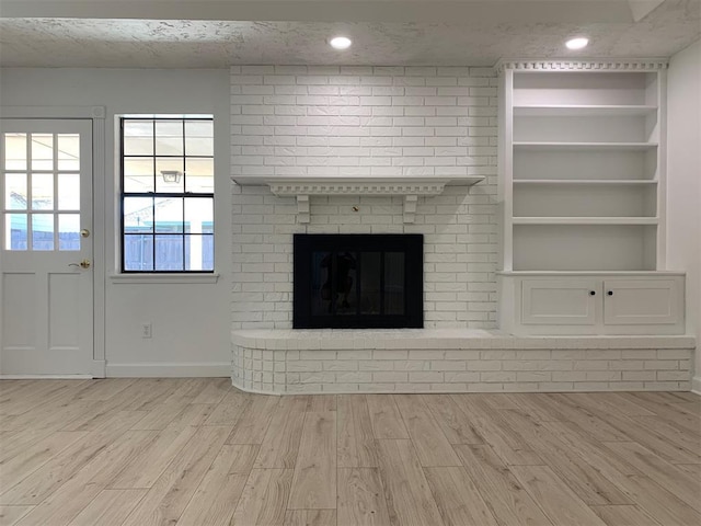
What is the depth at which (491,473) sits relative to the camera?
2.08 m

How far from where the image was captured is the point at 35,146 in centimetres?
378

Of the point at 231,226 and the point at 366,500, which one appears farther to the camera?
the point at 231,226

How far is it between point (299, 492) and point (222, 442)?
0.73 m

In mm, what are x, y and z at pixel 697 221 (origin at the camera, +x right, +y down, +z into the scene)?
(2550, -302, 3350)

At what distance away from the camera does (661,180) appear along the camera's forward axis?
11.8 feet

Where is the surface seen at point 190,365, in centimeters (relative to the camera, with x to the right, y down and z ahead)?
(-134, 86, 380)

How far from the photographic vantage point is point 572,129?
381 centimetres

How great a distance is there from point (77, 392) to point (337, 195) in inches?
97.7

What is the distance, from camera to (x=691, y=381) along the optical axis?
11.2 ft

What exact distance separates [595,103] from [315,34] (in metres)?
2.38

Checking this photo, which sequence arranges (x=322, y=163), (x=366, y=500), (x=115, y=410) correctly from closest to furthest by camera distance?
(x=366, y=500) < (x=115, y=410) < (x=322, y=163)

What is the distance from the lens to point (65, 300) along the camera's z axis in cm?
377

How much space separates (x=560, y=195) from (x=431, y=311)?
4.76 feet

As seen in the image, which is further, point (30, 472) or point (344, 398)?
point (344, 398)

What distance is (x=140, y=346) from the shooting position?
3.81m

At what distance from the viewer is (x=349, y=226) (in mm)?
3771

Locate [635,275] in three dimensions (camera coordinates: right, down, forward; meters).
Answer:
(2.17, 0.10, 3.46)

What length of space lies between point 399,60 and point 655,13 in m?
1.71

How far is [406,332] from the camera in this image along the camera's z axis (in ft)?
11.8

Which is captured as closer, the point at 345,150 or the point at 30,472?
the point at 30,472

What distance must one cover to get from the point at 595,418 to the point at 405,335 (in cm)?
134

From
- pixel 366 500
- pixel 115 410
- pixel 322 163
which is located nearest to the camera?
pixel 366 500
